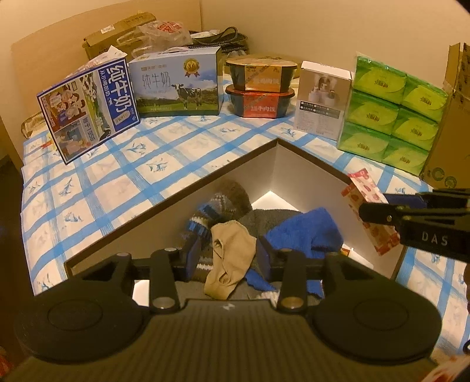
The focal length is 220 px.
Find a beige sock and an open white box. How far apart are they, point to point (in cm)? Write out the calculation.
Beige sock: at (231, 259), depth ~ 25.8 cm
Open white box: at (276, 164), depth ~ 36.4 cm
Offset across the image ~ 14.7 cm
Depth offset = 36.4 - 25.8 = 10.6 cm
Total distance = sqrt(offset across the image**2 + depth offset**2) = sqrt(14.7**2 + 10.6**2) = 18.1 cm
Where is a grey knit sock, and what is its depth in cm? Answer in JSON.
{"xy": [226, 197], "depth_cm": 28.3}
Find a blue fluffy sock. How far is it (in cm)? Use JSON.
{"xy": [305, 232], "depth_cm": 27.3}
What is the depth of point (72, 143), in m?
0.492
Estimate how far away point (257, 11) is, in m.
1.003
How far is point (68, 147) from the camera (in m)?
0.487
